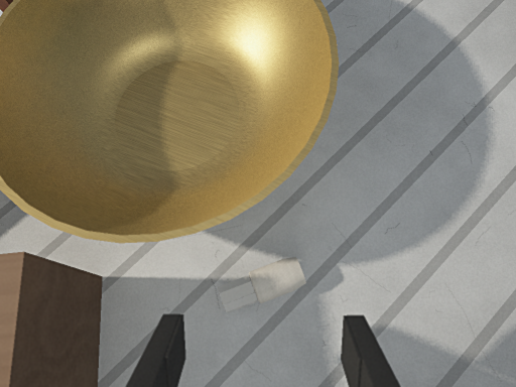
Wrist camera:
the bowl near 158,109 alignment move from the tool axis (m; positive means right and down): [-0.057, -0.073]
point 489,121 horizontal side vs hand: right
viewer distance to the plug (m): 0.172
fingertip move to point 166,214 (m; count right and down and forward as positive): [-0.043, -0.030, +0.047]
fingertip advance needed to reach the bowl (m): 0.097
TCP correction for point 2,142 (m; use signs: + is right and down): [-0.114, -0.061]
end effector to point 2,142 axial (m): 0.051
